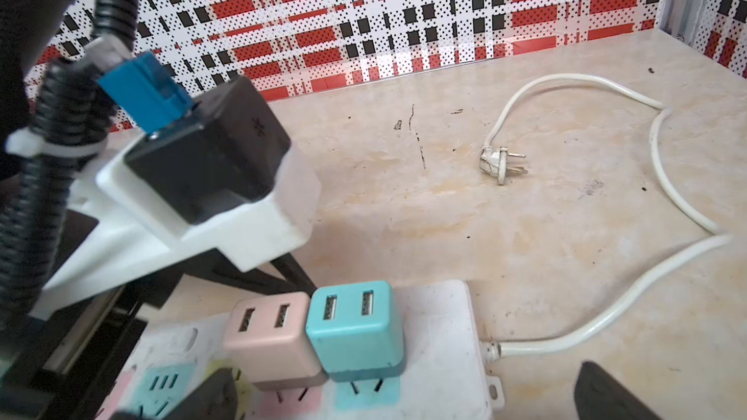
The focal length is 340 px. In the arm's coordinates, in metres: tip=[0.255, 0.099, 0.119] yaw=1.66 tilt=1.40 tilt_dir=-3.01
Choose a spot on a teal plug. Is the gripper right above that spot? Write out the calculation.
Teal plug: at (355, 328)
Where the gripper would land: below the picture
Error right in the picture ≈ -0.027 m
Error up in the picture ≈ 0.043 m
Picture right, in the arm's axes = (cos(yaw), sin(yaw)) = (cos(1.66), sin(1.66)) = (-0.089, 0.996)
Picture up, in the arm's axes = (-sin(yaw), cos(yaw)) = (-0.996, -0.089)
Move = error right · picture right + error up · picture up = -0.027 · (-0.089, 0.996) + 0.043 · (-0.996, -0.089) = (-0.040, -0.031) m
New position = tip + move = (0.255, 0.099) + (-0.040, -0.031) = (0.215, 0.068) m
Length of the move = √((-0.040)² + (-0.031)²) = 0.051 m
Lined up (within 0.02 m)? 0.051 ≥ 0.02, so no
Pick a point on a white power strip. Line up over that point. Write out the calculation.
White power strip: at (439, 372)
Where the gripper would land: below the picture
Error right in the picture ≈ 0.005 m
Error up in the picture ≈ 0.043 m
Picture right, in the arm's axes = (cos(yaw), sin(yaw)) = (cos(1.66), sin(1.66)) = (-0.089, 0.996)
Picture up, in the arm's axes = (-sin(yaw), cos(yaw)) = (-0.996, -0.089)
Move = error right · picture right + error up · picture up = 0.005 · (-0.089, 0.996) + 0.043 · (-0.996, -0.089) = (-0.043, 0.001) m
New position = tip + move = (0.255, 0.099) + (-0.043, 0.001) = (0.212, 0.100) m
Length of the move = √((-0.043)² + 0.001²) = 0.043 m
Lined up already (within 0.02 m)? 0.043 ≥ 0.02, so no
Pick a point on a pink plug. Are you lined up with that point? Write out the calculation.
Pink plug: at (271, 339)
Where the gripper would land: below the picture
Error right in the picture ≈ -0.067 m
Error up in the picture ≈ 0.043 m
Picture right, in the arm's axes = (cos(yaw), sin(yaw)) = (cos(1.66), sin(1.66)) = (-0.089, 0.996)
Picture up, in the arm's axes = (-sin(yaw), cos(yaw)) = (-0.996, -0.089)
Move = error right · picture right + error up · picture up = -0.067 · (-0.089, 0.996) + 0.043 · (-0.996, -0.089) = (-0.037, -0.071) m
New position = tip + move = (0.255, 0.099) + (-0.037, -0.071) = (0.218, 0.028) m
Length of the move = √((-0.037)² + (-0.071)²) = 0.080 m
Lined up (within 0.02 m)? 0.080 ≥ 0.02, so no
